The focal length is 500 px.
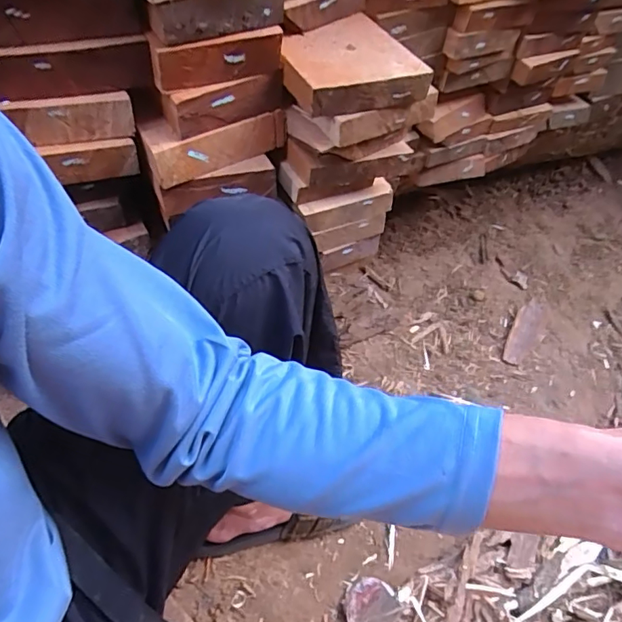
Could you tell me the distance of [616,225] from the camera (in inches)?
45.78

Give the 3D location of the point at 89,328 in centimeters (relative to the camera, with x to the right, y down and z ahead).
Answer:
(-11.1, 0.9, 24.7)

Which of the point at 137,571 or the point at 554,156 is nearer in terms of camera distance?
the point at 137,571

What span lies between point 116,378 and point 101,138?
0.304 meters

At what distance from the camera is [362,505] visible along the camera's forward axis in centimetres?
28.3

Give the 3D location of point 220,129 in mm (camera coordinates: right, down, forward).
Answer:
(-91, -182, 494)

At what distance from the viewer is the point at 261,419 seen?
0.308 metres

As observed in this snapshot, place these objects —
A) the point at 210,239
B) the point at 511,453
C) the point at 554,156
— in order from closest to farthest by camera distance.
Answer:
the point at 511,453 → the point at 210,239 → the point at 554,156

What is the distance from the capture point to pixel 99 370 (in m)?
0.258

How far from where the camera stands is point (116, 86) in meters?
0.445

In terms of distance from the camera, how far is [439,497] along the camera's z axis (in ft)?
0.863

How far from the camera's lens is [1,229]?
8.28 inches

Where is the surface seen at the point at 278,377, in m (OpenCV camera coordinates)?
(-0.021, 0.044, 0.326)

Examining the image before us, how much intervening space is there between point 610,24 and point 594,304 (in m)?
0.532

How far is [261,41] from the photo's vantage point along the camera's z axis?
0.458 meters

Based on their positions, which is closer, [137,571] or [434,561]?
[137,571]

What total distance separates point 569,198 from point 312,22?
0.880 meters

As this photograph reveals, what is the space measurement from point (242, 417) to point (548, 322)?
0.835m

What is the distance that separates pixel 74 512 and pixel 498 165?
79.5 cm

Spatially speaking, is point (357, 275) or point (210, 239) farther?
point (357, 275)

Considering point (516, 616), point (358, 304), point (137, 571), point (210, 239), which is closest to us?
point (210, 239)

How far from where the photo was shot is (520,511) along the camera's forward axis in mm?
256

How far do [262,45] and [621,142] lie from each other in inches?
39.74
